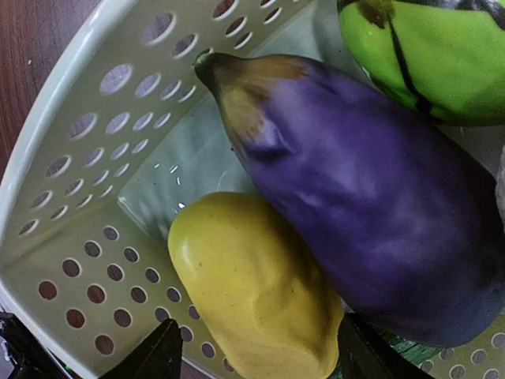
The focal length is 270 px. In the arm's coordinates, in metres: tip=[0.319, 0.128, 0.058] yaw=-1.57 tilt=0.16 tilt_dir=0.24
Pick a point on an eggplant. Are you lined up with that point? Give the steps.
Eggplant: at (391, 207)
Spot straight below the gripper: (260, 331)
Error right in the image ≈ 0.034 m
Error up in the image ≈ 0.056 m
Image right, in the arm's axes = (cos(yaw), sin(yaw)) = (cos(-1.57), sin(-1.57)) = (0.001, -1.000)
Image up, in the arm's axes = (-sin(yaw), cos(yaw)) = (1.000, 0.001)
Move = error right × image right + error up × image up = 0.034 × (0.001, -1.000) + 0.056 × (1.000, 0.001) = (0.056, -0.034) m
Goal = tip + move = (0.319, 0.128) + (0.056, -0.034) = (0.375, 0.094) m
Length of the move = √(0.056² + (-0.034)²) = 0.066 m
Lined up (within 0.02 m)? 0.066 ≥ 0.02, so no
